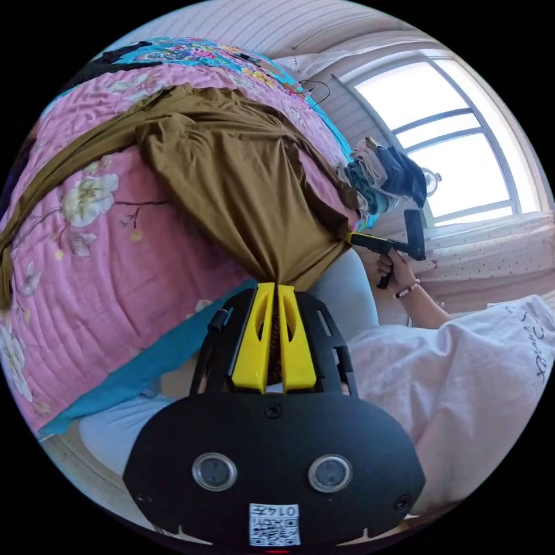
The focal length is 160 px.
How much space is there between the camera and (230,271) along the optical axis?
27.5cm

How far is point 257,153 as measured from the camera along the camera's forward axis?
0.325 metres

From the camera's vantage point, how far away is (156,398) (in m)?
0.221

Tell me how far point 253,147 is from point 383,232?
6.551 ft

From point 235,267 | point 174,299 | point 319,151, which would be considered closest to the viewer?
point 174,299

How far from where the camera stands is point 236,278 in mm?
283

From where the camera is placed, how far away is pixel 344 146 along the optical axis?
858 mm

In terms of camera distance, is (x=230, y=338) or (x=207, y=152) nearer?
(x=230, y=338)

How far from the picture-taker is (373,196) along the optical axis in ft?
2.028

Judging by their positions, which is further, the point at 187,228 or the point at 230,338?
the point at 187,228

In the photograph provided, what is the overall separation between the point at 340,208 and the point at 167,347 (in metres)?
0.674

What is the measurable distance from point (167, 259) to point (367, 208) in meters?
0.806

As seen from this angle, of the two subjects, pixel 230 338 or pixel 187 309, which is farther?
pixel 187 309

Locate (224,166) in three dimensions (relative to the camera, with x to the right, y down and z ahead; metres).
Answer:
(-0.107, -0.226, 0.257)

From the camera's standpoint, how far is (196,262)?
0.233m

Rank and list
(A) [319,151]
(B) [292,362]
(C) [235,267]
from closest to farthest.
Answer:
1. (B) [292,362]
2. (C) [235,267]
3. (A) [319,151]

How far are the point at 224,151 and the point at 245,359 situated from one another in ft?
1.275

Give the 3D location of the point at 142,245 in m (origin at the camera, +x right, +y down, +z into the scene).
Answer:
(-0.193, -0.054, 0.178)

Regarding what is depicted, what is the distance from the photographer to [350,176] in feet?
2.094

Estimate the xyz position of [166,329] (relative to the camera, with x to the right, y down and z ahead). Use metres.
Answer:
(-0.168, 0.068, 0.205)

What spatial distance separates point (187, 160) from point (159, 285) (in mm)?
223

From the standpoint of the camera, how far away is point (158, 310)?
0.193 metres

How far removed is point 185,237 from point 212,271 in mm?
69
